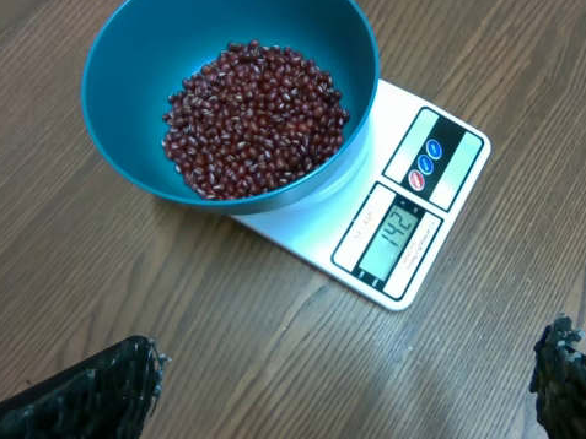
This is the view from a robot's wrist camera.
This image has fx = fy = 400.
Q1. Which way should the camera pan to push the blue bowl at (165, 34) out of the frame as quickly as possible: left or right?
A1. right

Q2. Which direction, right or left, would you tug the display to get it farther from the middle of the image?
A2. right

